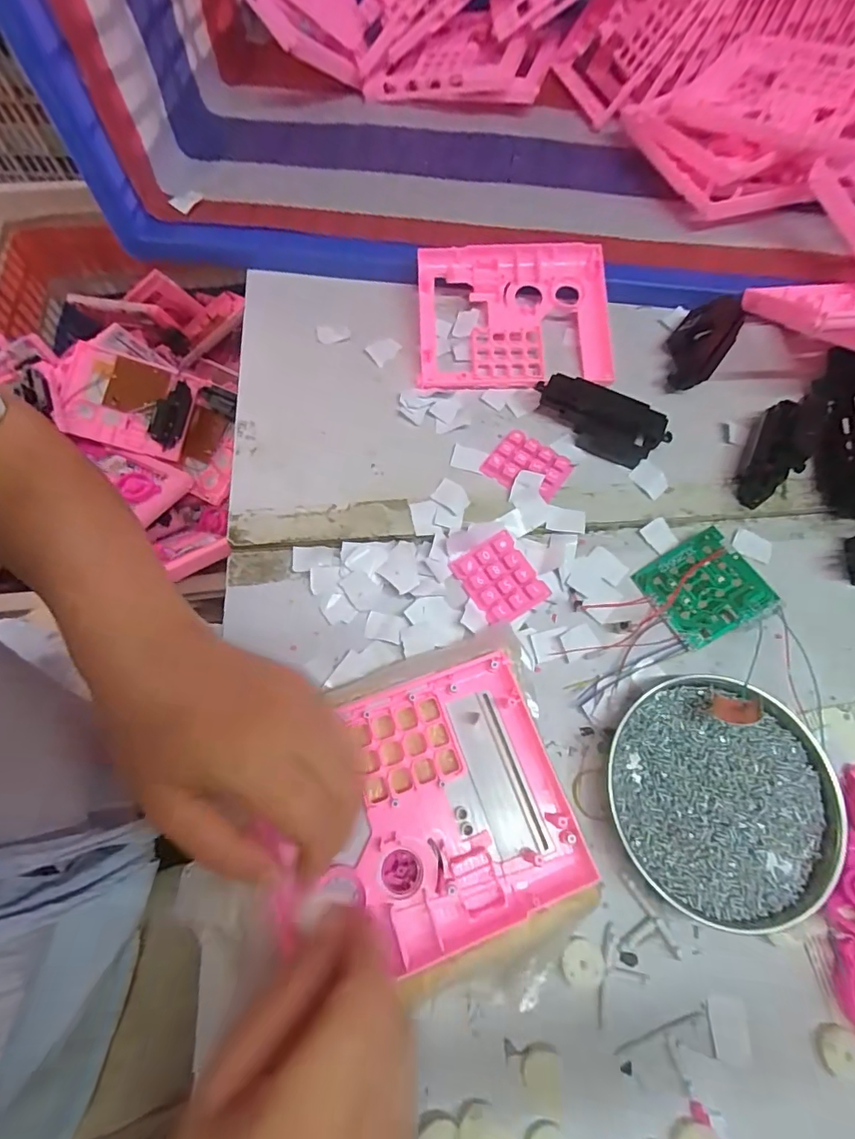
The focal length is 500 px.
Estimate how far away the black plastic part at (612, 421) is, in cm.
39.2
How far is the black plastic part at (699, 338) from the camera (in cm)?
43.5
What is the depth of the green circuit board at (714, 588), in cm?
35.9
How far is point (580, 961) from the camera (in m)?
0.28
